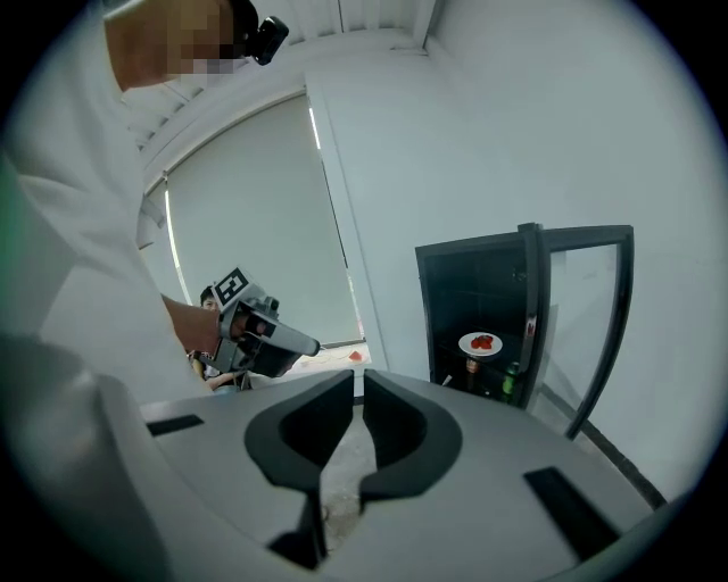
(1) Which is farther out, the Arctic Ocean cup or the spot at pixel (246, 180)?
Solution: I can't spot any Arctic Ocean cup.
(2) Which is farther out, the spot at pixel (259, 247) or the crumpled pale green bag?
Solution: No crumpled pale green bag in view, so I can't say.
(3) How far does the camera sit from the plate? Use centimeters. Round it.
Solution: It's 52 cm away.
